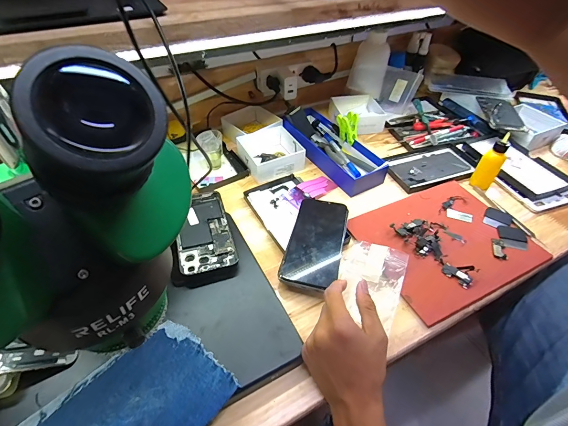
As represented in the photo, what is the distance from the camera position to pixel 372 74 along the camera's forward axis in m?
0.703

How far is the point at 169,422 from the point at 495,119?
0.738 meters

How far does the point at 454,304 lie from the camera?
1.320 ft

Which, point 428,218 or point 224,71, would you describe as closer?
point 428,218

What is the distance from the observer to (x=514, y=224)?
49.2cm

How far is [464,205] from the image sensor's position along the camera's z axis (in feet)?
1.730

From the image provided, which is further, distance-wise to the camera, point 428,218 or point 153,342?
point 428,218

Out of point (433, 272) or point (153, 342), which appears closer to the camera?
point (153, 342)

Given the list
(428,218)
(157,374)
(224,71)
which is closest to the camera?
(157,374)

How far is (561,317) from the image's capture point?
1.609 ft

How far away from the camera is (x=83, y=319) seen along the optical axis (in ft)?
0.563

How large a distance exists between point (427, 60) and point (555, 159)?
1.187 ft

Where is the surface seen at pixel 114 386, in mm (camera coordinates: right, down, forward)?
(-175, 179, 320)

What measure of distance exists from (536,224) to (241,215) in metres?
0.482

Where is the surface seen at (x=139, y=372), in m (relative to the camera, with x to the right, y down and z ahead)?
(-0.154, 0.170, 0.329)

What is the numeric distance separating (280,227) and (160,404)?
0.285m

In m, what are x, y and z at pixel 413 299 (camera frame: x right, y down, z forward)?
(0.172, 0.115, 0.411)

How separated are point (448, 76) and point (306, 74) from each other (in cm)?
38.2

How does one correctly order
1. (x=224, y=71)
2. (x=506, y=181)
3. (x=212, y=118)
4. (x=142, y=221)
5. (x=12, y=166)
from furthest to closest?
(x=212, y=118), (x=224, y=71), (x=506, y=181), (x=12, y=166), (x=142, y=221)

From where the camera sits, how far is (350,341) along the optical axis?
304 mm

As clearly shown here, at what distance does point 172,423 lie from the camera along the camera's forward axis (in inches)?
11.67

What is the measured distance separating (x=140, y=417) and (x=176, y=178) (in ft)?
0.892

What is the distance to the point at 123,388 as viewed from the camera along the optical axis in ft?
1.044
